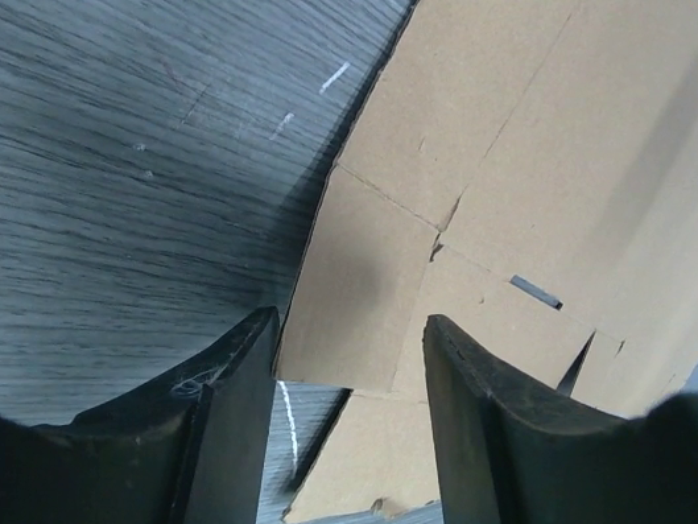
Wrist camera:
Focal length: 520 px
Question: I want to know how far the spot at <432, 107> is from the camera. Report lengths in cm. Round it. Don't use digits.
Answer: Fifteen centimetres.

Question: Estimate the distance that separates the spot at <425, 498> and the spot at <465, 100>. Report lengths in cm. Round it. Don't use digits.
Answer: Twenty-one centimetres.

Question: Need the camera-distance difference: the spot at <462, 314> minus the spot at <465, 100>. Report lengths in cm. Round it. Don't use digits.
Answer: Five centimetres.

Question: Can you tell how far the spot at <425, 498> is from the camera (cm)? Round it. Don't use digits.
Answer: Twenty-eight centimetres.

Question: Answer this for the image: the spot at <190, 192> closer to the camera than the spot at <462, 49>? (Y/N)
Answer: Y.

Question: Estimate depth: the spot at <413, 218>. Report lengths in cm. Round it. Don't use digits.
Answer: Seventeen centimetres.

